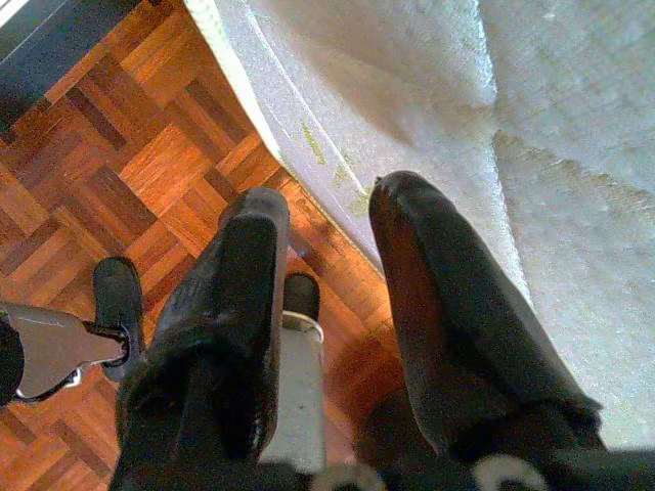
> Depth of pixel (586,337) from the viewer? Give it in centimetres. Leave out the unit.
12
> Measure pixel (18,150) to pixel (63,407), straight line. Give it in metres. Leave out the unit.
0.43
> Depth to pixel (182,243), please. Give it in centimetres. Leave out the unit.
68
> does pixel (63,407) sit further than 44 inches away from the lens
No.
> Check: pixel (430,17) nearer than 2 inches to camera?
No.
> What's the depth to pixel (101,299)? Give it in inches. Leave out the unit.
26
